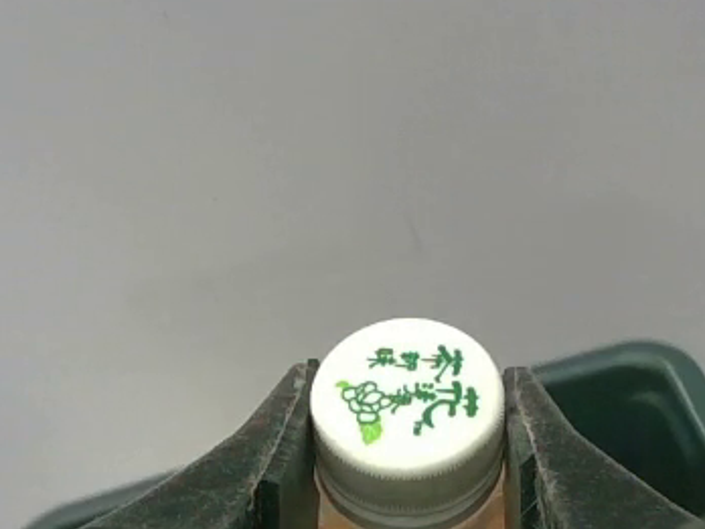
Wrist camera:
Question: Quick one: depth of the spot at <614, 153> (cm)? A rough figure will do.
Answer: roughly 35 centimeters

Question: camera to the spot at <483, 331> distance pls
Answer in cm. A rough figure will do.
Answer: roughly 45 centimeters

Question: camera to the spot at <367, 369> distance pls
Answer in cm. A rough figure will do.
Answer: roughly 13 centimeters

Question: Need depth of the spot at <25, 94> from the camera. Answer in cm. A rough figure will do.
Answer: roughly 45 centimeters

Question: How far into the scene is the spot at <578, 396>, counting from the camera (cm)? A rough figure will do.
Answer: roughly 27 centimeters

